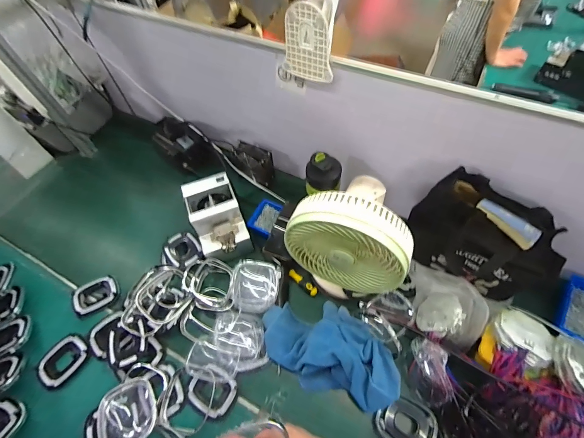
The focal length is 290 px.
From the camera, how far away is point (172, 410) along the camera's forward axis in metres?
0.630

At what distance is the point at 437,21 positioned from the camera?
1.397 metres

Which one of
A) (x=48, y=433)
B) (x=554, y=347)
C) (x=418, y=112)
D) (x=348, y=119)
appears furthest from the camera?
(x=348, y=119)

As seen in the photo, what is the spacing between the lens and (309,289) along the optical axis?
731 mm

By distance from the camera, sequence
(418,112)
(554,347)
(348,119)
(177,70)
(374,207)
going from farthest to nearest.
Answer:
(177,70) → (348,119) → (418,112) → (554,347) → (374,207)

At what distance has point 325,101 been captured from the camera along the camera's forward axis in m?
0.930

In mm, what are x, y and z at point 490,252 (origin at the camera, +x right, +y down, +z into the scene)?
(369, 61, 547)

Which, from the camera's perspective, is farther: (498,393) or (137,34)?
(137,34)

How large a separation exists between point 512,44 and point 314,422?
5.315 ft

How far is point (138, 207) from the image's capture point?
1128 mm

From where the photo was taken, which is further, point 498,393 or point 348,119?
point 348,119

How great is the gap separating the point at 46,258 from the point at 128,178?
365 millimetres

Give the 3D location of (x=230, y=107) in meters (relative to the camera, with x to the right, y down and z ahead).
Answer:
(-0.282, -0.506, 1.336)

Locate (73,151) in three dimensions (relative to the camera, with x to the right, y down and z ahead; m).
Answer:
(-0.778, -0.240, 1.048)

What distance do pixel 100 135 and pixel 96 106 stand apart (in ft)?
0.457

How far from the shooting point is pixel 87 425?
613 mm

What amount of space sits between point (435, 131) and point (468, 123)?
0.258 ft

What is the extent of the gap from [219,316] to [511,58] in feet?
4.672

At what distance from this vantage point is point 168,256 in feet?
2.607

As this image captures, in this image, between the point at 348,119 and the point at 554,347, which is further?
the point at 348,119

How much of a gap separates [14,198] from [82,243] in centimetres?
27.2

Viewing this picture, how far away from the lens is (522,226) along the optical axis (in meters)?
0.553

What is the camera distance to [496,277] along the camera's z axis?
568 millimetres
